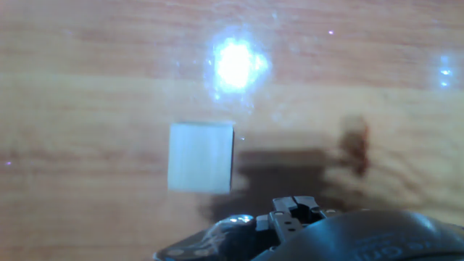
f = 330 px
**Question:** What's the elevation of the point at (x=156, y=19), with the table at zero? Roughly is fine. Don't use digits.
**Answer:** zero centimetres

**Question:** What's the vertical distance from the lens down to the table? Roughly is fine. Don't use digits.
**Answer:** thirty-six centimetres

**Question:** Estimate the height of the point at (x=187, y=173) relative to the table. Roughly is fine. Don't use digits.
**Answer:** six centimetres

